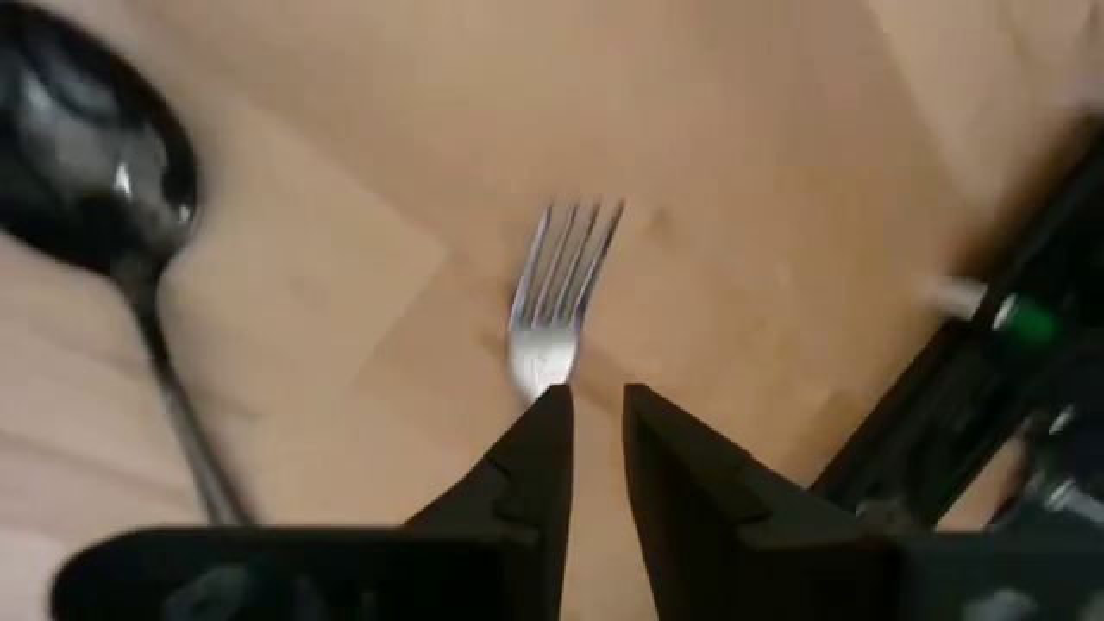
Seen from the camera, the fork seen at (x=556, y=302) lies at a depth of 18 centimetres.
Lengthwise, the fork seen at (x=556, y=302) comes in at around 7 centimetres.
